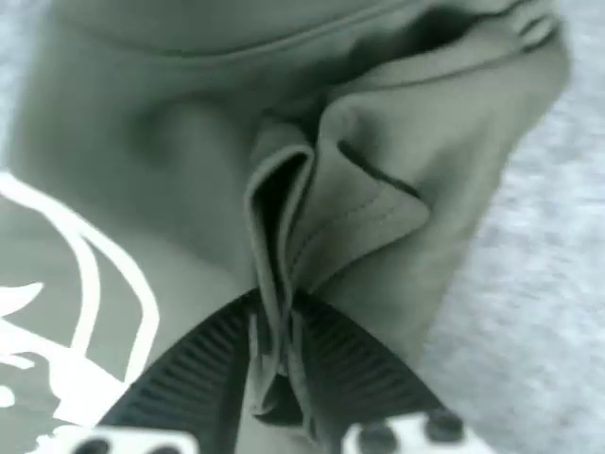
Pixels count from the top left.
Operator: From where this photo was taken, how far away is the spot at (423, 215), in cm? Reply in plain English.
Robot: Estimated at 12.0 centimetres.
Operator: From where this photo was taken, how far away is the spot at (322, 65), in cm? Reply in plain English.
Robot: Estimated at 11.4 centimetres.
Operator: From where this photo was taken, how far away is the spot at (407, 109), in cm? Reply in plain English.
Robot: Estimated at 11.0 centimetres.
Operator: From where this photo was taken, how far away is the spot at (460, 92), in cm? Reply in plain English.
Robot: Estimated at 10.8 centimetres.
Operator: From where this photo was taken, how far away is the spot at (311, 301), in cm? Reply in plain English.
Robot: Estimated at 12.4 centimetres.
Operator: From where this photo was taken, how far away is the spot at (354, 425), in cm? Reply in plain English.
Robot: Estimated at 8.1 centimetres.
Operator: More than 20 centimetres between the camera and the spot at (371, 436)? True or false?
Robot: false
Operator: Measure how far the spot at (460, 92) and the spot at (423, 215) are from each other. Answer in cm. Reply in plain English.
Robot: That's roughly 3.3 centimetres.
